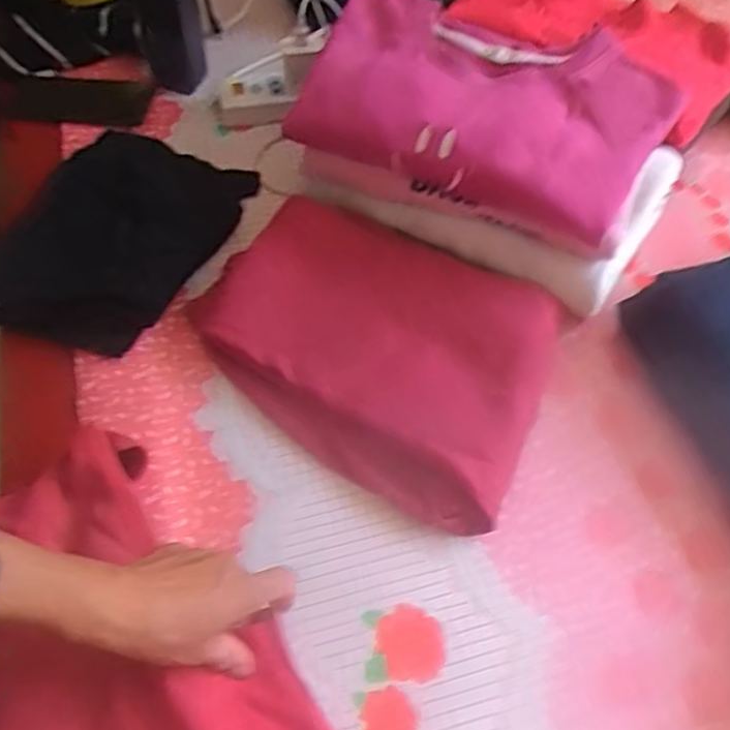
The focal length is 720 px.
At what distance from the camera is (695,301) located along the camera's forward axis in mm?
680

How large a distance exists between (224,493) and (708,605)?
1.339 ft

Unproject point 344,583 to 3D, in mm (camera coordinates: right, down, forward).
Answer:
(-16, 175, 575)

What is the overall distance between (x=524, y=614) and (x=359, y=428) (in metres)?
0.206

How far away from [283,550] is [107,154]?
458mm

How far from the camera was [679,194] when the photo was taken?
0.811 meters

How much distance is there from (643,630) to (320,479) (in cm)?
28.9

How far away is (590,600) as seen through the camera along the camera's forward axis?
1.841ft

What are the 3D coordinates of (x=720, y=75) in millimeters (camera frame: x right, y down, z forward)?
(403, -327, 810)

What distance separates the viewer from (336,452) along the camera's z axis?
62.7 centimetres

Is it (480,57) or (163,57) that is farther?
(163,57)

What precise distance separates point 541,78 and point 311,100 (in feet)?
0.733

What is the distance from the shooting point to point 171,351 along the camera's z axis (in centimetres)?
69.6

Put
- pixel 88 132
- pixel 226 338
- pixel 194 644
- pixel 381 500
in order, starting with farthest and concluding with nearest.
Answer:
pixel 88 132, pixel 226 338, pixel 381 500, pixel 194 644

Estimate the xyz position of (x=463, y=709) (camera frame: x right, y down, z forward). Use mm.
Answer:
(73, 255, 522)

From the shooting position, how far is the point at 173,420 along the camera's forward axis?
65.5 centimetres

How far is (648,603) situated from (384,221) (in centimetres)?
43.9

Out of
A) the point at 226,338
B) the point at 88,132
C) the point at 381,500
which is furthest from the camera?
the point at 88,132

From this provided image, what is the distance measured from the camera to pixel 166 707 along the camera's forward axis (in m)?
0.487

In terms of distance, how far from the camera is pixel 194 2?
86.3cm

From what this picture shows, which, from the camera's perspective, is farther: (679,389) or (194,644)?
(679,389)

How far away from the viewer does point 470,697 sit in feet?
1.728

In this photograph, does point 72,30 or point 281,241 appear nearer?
point 281,241
